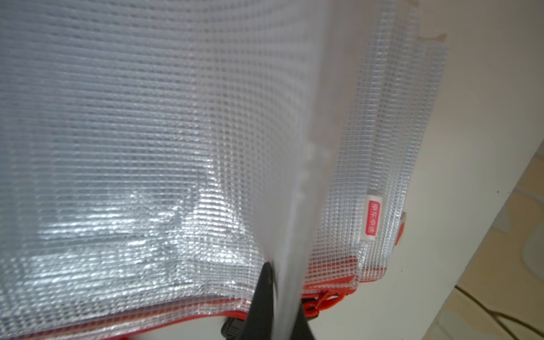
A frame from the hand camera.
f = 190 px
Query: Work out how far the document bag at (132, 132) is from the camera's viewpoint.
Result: 0.075 m
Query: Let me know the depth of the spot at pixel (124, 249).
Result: 0.085 m
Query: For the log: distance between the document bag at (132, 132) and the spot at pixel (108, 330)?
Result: 0.088 m
